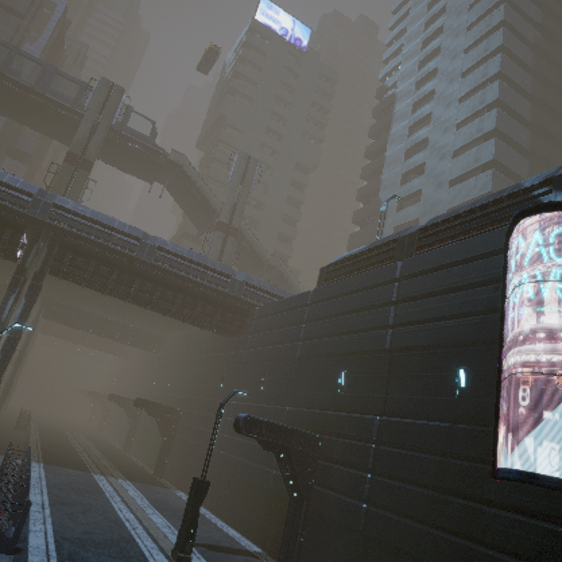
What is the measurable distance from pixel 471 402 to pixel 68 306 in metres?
37.9

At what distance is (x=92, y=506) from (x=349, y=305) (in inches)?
539

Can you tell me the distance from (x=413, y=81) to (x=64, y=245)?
4252 centimetres

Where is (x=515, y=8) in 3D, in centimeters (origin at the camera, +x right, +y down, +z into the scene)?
(2147, -2523, 4246)

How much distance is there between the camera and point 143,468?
32.9m

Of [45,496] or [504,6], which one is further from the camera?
[504,6]

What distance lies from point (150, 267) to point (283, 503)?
1458 cm

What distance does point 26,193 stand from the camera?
72.1 feet

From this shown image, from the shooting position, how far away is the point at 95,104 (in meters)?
36.1

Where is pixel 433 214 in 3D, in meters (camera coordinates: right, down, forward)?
(12.92, -5.69, 38.59)

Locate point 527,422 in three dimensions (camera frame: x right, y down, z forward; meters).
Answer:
(6.01, 3.49, 11.13)

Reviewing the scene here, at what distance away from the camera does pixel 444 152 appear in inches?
1588

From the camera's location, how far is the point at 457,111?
41.0 m

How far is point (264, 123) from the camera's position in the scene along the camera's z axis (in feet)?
210

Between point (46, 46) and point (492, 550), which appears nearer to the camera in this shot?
point (492, 550)

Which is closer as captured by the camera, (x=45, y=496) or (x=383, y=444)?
(x=383, y=444)

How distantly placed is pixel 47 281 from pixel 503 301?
33174mm

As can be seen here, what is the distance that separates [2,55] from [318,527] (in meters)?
55.3

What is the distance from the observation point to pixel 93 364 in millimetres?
75255

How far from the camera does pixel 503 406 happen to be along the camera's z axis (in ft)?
38.7

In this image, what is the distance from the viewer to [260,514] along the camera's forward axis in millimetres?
19032

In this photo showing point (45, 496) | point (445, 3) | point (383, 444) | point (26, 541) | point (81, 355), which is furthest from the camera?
point (81, 355)

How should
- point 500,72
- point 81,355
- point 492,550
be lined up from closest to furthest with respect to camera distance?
point 492,550
point 500,72
point 81,355
